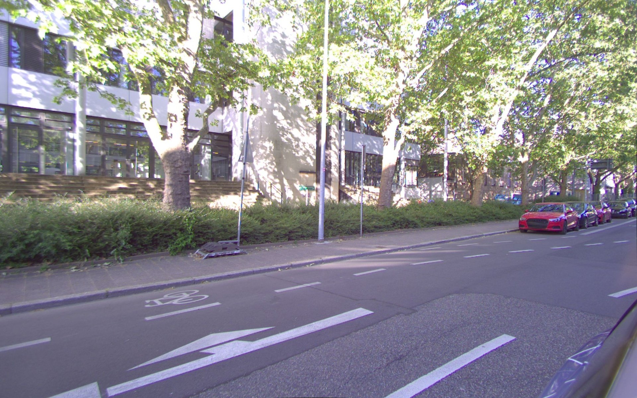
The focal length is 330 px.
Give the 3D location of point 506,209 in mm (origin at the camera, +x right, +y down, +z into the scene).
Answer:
(12722, 927, 21755)

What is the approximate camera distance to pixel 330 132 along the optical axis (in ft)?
71.9

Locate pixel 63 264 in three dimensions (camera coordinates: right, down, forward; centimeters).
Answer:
(-491, 130, 645)

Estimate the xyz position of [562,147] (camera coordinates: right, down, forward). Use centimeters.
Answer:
(1960, -362, 2598)

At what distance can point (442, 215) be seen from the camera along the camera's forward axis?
16.5 metres

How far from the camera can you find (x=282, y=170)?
19.4m

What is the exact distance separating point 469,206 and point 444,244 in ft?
31.8

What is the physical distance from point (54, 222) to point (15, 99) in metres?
13.5

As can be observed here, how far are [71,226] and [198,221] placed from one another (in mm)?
2597

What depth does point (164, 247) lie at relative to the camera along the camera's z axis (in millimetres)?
7761

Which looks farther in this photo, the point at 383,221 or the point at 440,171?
the point at 440,171

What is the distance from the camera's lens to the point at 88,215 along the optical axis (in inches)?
285

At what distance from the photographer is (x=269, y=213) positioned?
1047 cm

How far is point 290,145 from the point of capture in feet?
65.0

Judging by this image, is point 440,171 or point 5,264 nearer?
point 5,264

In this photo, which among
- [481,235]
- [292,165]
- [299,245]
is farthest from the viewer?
[292,165]

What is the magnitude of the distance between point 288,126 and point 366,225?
9.64 meters

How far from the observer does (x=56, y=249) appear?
251 inches

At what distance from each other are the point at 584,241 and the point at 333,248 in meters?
9.20

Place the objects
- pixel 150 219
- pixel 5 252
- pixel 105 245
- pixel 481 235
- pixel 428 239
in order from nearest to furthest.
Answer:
pixel 5 252, pixel 105 245, pixel 150 219, pixel 428 239, pixel 481 235

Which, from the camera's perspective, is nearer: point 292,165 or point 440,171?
point 292,165

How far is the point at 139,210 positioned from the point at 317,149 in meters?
14.6

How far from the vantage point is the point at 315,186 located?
829 inches
